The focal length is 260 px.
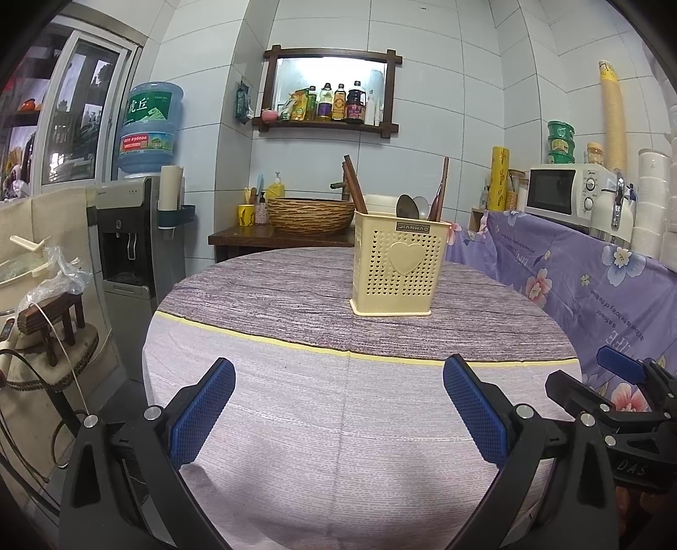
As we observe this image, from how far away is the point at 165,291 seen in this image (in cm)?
89.3

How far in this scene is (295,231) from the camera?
100.0 cm

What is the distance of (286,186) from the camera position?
1.31 metres

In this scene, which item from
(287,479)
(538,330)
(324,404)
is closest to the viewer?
(287,479)

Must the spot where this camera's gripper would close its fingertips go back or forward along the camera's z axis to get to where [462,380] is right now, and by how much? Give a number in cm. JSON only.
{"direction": "back", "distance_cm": 4.2}

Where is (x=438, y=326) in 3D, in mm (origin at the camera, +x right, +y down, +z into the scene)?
(154, 66, 379)

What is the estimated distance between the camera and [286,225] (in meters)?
0.99

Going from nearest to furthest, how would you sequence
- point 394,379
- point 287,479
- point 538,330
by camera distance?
point 287,479, point 394,379, point 538,330

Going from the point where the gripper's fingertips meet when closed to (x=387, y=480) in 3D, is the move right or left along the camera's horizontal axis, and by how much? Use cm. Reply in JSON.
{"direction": "right", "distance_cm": 3.5}

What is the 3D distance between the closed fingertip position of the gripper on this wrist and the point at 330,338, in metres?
0.20

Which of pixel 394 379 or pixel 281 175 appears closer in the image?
pixel 394 379

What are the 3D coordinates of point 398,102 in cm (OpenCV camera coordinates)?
(32.5, -99.2, 114.1)

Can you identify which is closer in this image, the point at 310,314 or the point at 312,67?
the point at 310,314

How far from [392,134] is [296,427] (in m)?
1.41

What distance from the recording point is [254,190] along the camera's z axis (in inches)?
49.60

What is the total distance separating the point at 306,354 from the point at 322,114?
4.060 ft

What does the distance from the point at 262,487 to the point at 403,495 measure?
9.8cm

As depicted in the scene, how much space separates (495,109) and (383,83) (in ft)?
2.34

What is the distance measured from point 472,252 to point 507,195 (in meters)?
0.52

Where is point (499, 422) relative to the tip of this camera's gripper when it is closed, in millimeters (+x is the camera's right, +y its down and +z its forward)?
(49, 7, -71)

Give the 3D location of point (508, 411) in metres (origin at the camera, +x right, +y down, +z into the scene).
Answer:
(0.054, 0.041, 0.062)

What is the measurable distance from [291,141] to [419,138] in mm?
695

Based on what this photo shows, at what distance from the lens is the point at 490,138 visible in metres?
1.18

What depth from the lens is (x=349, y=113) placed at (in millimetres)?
1077

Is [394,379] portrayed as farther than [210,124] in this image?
No

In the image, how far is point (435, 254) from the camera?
1.228 ft

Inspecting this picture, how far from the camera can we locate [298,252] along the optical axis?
733 mm
